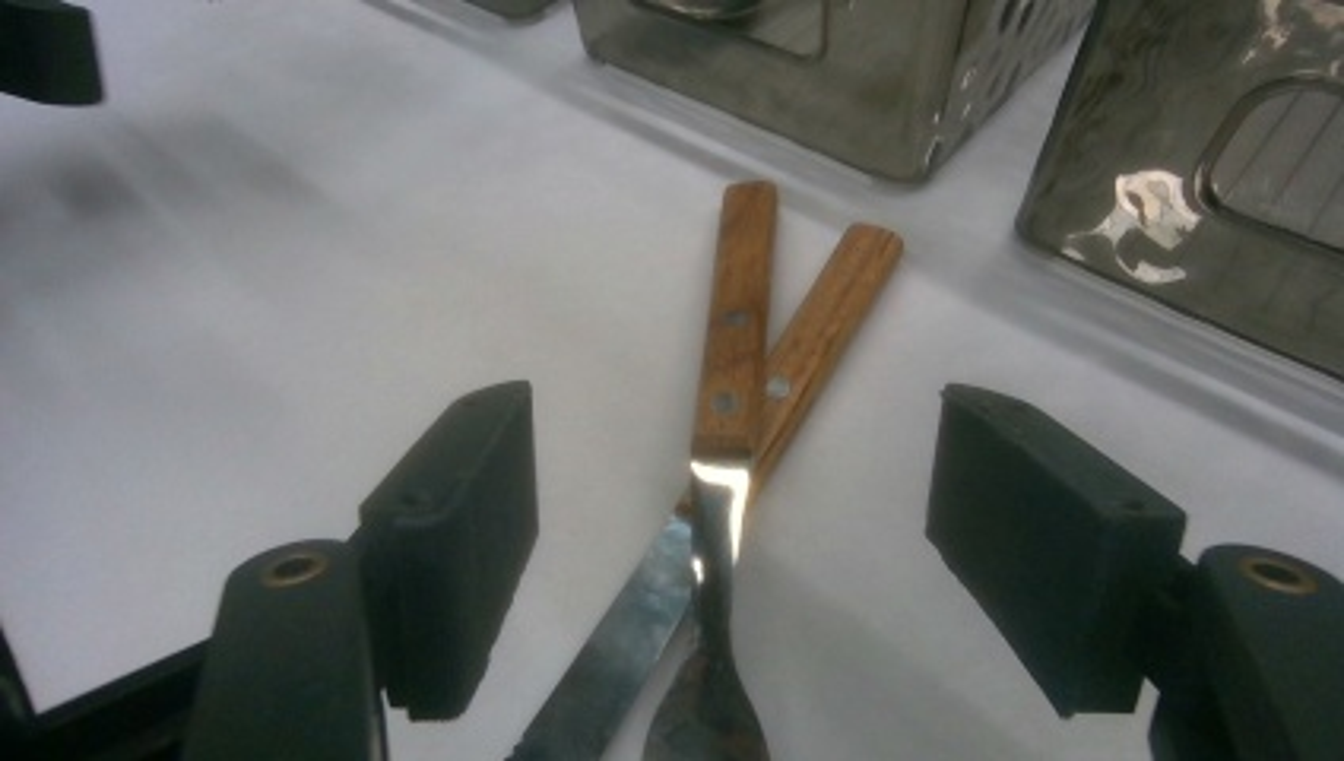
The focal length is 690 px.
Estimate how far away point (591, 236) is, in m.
0.21
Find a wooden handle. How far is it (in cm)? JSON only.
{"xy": [740, 302], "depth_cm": 16.8}
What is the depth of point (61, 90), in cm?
15.7
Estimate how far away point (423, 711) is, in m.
0.07
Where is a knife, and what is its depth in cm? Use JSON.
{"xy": [575, 721], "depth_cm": 12.8}
